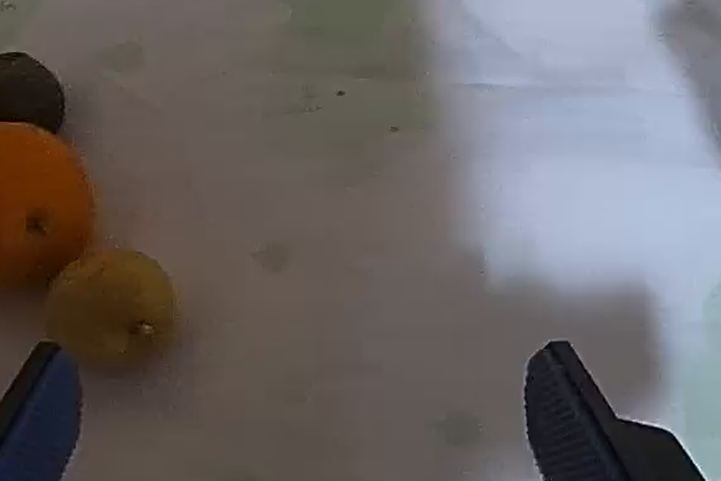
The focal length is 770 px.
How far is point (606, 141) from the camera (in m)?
0.177
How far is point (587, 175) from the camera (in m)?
0.173
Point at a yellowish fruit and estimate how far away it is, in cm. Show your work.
Location: (114, 312)
Endpoints: (46, 307), (177, 307)
Size in the image = 177 - 46 = 131 px
True size ≈ 2.8 cm
Depth = focal length × true size / size in the image = 770 × 2.8 / 131 = 16.5 cm
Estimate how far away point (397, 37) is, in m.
0.206
